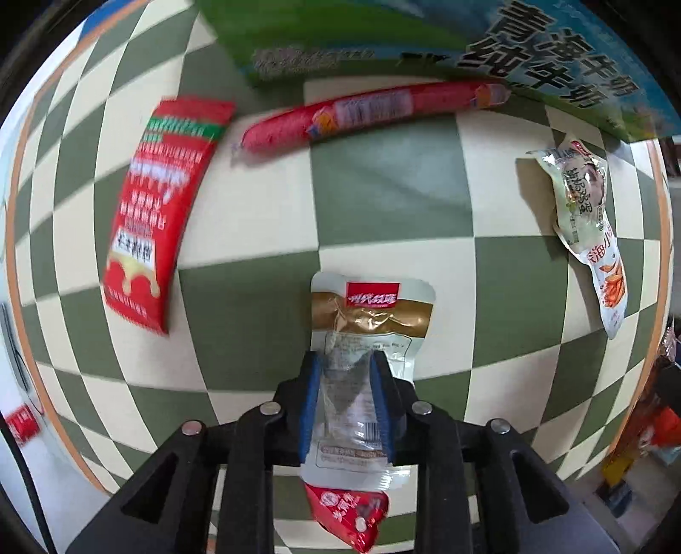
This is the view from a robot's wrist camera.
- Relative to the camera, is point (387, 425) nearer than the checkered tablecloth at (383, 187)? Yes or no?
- Yes
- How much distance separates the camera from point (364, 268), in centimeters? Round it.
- About 12 cm
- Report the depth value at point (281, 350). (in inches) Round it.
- About 5 in
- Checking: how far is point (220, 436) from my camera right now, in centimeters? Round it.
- About 6 cm
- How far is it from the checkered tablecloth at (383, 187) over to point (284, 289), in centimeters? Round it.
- About 7 cm
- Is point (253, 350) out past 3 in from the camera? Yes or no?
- Yes
